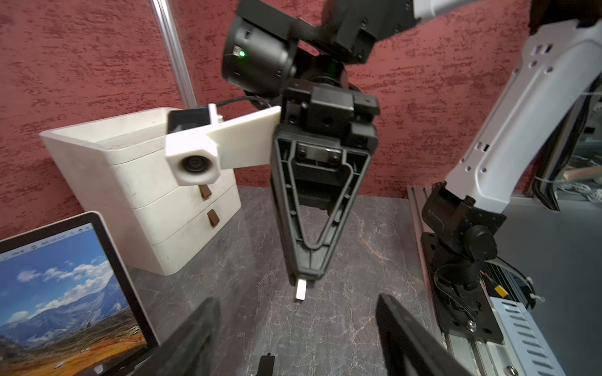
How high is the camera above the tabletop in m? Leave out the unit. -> 0.322
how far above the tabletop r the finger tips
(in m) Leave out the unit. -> 0.234
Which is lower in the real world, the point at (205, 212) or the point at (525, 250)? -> point at (525, 250)
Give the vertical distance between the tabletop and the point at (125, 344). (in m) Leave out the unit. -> 0.042
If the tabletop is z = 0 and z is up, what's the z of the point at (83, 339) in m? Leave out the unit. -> 0.074
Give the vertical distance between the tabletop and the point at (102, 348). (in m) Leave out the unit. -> 0.053
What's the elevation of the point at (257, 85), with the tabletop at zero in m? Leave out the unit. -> 0.316
